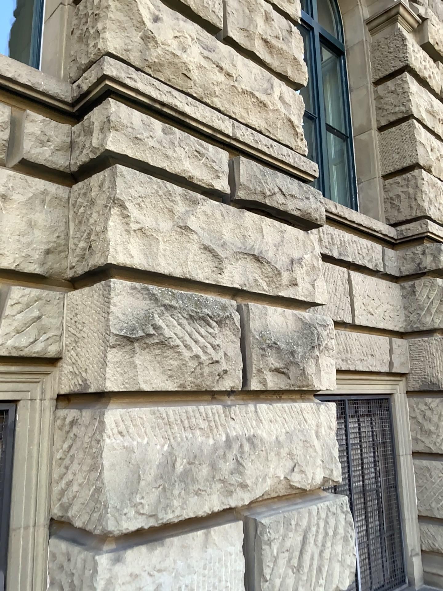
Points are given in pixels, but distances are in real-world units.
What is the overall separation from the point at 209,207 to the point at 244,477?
129cm

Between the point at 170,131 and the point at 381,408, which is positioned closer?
the point at 170,131

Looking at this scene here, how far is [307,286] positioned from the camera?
2.84m

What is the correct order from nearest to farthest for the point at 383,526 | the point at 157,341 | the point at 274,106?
the point at 157,341 → the point at 274,106 → the point at 383,526

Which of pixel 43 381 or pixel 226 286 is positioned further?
pixel 226 286

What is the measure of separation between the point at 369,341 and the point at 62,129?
283cm

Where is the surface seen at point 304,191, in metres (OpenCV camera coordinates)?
(0.52, -0.60, 3.05)

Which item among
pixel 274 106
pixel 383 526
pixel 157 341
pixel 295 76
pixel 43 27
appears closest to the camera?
pixel 157 341

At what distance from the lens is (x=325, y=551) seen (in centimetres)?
248

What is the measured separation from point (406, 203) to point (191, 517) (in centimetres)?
355

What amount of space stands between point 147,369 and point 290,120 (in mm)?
2003

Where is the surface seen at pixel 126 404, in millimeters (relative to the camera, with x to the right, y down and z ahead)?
(-386, 474, 2027)

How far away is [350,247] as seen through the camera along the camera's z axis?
156 inches

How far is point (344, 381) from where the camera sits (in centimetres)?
365

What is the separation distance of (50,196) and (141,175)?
0.43m

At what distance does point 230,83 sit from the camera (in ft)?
9.27

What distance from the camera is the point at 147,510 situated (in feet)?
6.02

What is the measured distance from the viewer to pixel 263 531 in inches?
87.5

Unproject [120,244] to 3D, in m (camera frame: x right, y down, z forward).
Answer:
(-0.42, -0.18, 2.04)

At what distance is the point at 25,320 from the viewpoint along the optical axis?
2049 millimetres

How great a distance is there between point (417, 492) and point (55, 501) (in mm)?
3240

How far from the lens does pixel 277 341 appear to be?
251 cm

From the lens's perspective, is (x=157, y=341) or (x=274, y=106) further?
(x=274, y=106)
